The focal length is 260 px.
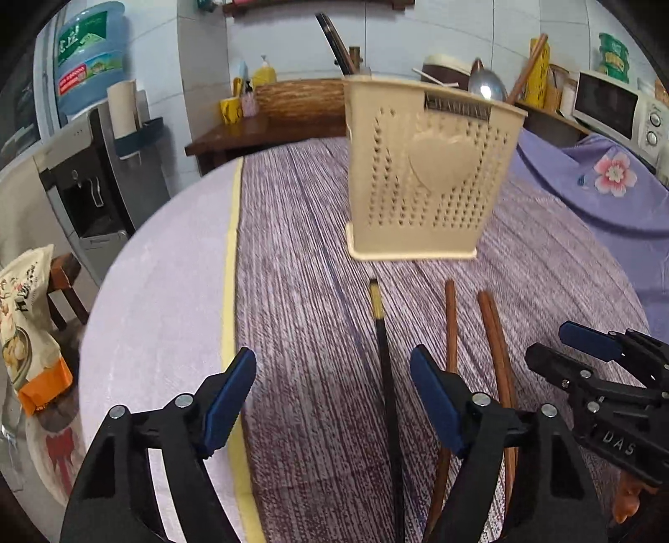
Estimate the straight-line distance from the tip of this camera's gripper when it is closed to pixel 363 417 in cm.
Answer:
5.0

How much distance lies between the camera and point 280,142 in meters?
0.643

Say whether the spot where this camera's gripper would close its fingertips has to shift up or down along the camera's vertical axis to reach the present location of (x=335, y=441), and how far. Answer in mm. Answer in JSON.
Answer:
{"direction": "down", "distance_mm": 57}

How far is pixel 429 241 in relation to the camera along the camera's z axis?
0.221m

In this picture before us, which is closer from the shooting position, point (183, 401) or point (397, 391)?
point (183, 401)

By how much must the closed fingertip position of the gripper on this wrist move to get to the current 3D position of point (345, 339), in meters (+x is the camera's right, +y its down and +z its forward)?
(0.008, 0.006, 0.046)

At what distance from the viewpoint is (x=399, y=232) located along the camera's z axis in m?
0.213

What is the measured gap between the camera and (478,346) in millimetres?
167

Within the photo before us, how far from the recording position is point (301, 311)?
7.63 inches

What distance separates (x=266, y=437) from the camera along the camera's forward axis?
128mm

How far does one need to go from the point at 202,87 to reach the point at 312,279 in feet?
3.035

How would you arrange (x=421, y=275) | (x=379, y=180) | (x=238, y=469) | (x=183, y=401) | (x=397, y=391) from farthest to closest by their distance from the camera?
(x=421, y=275), (x=379, y=180), (x=397, y=391), (x=238, y=469), (x=183, y=401)

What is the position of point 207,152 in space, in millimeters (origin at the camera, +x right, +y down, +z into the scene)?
(-428, -433, 710)

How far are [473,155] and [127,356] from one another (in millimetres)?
319

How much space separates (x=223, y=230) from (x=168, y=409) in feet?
0.788

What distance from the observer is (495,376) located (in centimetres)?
14.8

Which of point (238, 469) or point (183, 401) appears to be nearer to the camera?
point (183, 401)

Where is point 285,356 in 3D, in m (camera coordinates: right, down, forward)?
(-0.033, 0.051, 0.166)

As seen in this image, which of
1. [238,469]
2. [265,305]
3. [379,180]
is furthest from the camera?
[265,305]

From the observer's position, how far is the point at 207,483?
4.2cm

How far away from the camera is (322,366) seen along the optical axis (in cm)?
16.2

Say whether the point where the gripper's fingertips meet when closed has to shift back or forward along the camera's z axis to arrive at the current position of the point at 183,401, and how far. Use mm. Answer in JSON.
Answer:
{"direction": "back", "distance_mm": 62}

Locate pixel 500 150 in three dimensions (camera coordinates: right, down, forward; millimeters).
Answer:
(129, -101, 149)

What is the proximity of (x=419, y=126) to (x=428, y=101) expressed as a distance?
0.020m

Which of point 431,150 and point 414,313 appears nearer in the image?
point 431,150

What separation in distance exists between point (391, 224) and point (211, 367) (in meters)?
0.179

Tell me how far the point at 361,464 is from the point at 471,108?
9.27 inches
